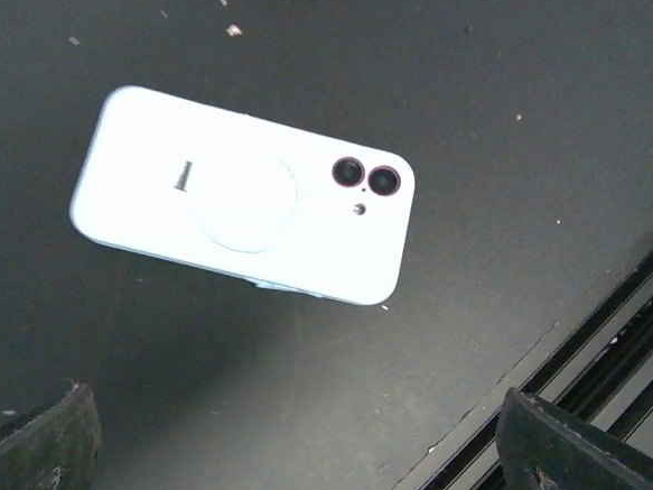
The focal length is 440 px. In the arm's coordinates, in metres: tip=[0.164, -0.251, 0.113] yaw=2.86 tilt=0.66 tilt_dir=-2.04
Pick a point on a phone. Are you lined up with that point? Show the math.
Phone: at (263, 202)
Going straight down, the gripper lands at: (267, 382)
Gap right in the picture ≈ -0.004 m
Gap up in the picture ≈ 0.083 m
Picture right, in the arm's axes = (cos(yaw), sin(yaw)) = (cos(2.86), sin(2.86)) = (-0.961, 0.278)
Picture up, in the arm's axes = (-sin(yaw), cos(yaw)) = (-0.278, -0.961)
Move = gap right · picture right + gap up · picture up = -0.004 · (-0.961, 0.278) + 0.083 · (-0.278, -0.961) = (-0.019, -0.081) m
Target = tip + move = (0.164, -0.251) + (-0.019, -0.081) = (0.145, -0.332) m
Length of the move = √((-0.019)² + (-0.081)²) = 0.083 m
Lined up (within 0.02 m)? 0.083 ≥ 0.02, so no
